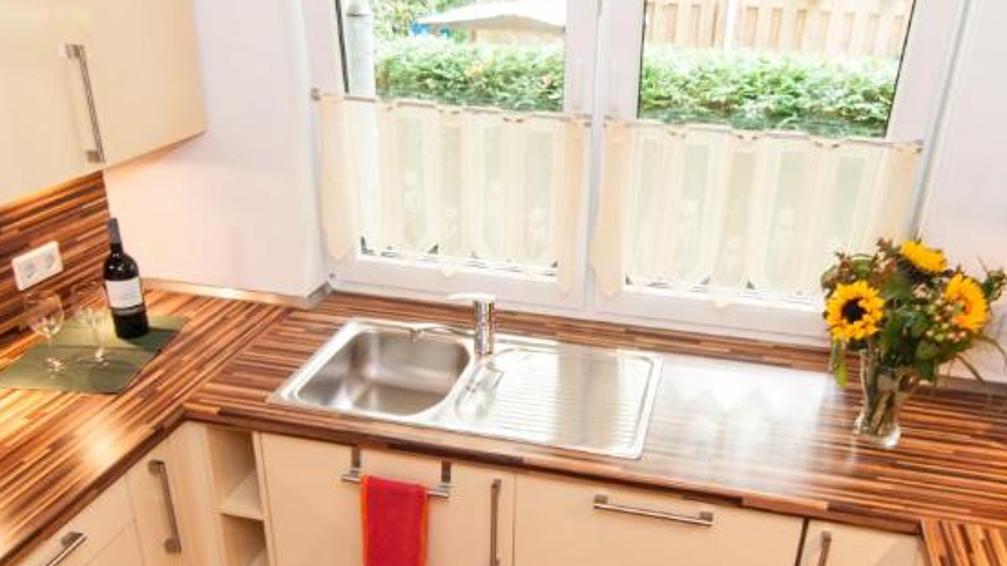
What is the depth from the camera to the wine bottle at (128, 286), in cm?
216.8
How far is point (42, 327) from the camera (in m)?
2.148
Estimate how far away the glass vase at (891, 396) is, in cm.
186.2
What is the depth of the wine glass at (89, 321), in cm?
222.9
